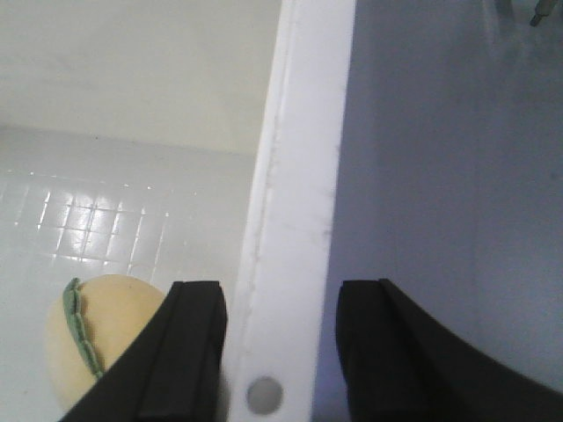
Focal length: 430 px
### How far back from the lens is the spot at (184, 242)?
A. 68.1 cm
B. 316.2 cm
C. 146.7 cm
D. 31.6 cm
D

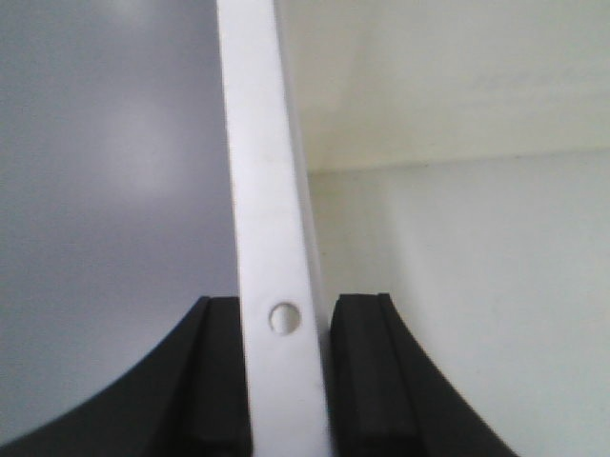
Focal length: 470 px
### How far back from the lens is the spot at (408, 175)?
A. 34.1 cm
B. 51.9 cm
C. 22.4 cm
A

